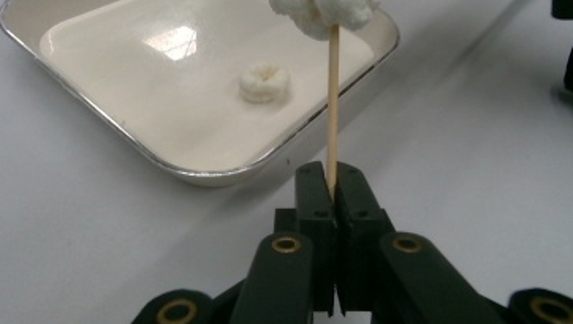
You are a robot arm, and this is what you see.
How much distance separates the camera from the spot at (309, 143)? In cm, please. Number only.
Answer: 15.4
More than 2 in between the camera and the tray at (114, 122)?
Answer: Yes
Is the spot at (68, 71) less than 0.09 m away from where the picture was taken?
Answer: No
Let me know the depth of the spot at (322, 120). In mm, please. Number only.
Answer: 162
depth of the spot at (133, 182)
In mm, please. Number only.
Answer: 132
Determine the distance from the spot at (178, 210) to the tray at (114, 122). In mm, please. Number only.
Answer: 39
